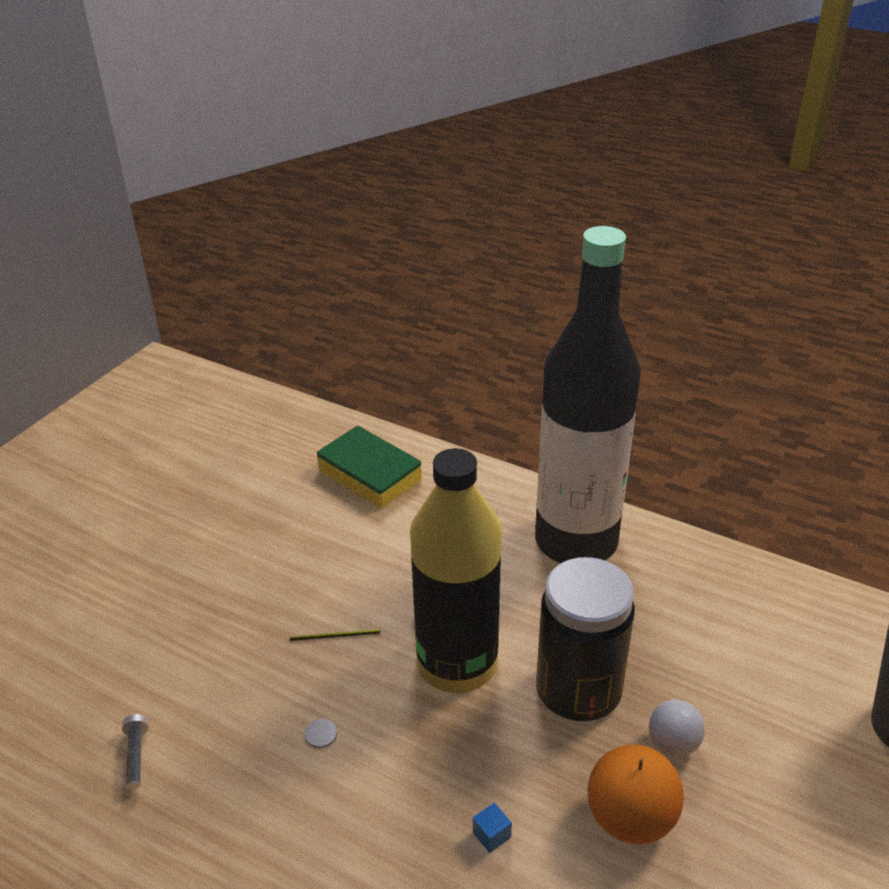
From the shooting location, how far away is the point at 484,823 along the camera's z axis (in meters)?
0.666

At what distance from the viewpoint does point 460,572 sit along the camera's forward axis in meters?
0.690

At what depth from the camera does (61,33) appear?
0.937 meters

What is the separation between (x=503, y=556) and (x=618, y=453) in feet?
0.499

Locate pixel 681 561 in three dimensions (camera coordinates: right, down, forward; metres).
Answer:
(0.210, 0.103, 0.879)

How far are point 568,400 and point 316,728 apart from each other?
1.032 feet

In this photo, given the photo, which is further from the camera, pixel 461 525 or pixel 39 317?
pixel 39 317

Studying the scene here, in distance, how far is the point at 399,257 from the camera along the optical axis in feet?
9.418

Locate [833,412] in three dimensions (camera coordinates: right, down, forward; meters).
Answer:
(0.885, -0.074, 2.262)

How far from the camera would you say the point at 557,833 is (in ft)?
2.231

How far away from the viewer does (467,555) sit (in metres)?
0.683

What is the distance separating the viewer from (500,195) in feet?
10.451

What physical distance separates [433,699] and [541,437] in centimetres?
22.9

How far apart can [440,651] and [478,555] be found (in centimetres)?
10.2

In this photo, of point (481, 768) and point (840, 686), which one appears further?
point (840, 686)

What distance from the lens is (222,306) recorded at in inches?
105.19

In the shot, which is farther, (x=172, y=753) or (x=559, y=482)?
(x=559, y=482)

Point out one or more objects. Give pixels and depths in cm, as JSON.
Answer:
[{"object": "ball", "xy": [676, 728], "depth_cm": 70.2}, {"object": "coin", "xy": [320, 732], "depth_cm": 74.4}]
